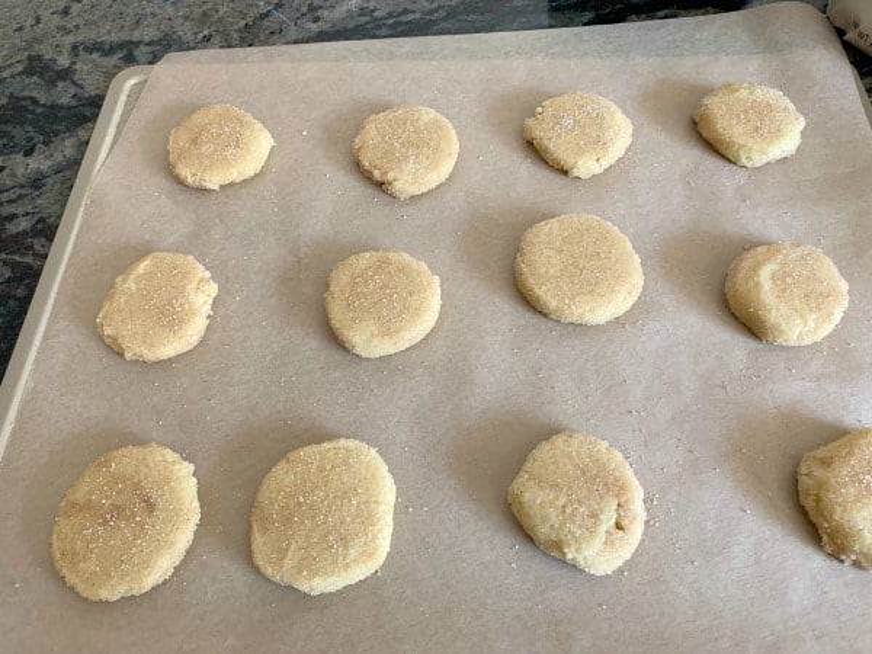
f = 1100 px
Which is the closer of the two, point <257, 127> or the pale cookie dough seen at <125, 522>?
The pale cookie dough seen at <125, 522>
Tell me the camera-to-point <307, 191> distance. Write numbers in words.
Fifty centimetres
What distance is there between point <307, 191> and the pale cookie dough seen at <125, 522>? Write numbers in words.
Seventeen centimetres
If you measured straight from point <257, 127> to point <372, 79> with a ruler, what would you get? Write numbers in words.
Six centimetres
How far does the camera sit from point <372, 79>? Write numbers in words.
Fifty-three centimetres
